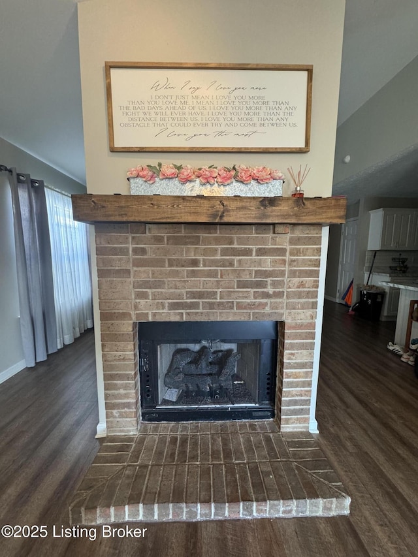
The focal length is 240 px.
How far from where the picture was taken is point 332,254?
608 cm

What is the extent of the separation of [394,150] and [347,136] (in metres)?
0.91

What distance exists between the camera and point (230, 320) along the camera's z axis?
1508 millimetres

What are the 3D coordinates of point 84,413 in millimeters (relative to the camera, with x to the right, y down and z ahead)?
(-968, 1046, 1897)

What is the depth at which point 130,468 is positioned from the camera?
1.32 metres

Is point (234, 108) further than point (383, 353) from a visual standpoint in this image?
No

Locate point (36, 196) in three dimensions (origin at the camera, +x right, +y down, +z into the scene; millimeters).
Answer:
(-1893, -905, 2684)

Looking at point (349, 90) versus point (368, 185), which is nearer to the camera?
point (349, 90)

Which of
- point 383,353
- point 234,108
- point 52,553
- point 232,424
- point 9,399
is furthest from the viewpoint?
point 383,353

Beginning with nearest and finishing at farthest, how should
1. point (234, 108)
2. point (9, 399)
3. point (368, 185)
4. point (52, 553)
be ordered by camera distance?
point (52, 553) < point (234, 108) < point (9, 399) < point (368, 185)

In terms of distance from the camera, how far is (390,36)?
1783mm

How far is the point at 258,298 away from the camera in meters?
1.50

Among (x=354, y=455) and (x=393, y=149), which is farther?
(x=393, y=149)

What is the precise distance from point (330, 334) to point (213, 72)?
3.50 meters

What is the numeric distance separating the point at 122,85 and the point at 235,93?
0.63 metres

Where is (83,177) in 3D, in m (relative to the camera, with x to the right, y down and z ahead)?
(-1.96, -1.57, 3.80)

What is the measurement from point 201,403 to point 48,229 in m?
2.53

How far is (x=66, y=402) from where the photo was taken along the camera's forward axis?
202cm

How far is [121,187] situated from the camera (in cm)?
144

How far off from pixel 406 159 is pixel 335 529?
3513 mm

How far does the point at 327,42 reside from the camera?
1.35m

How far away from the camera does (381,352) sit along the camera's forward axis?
3.01 metres

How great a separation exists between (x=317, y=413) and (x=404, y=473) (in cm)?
58
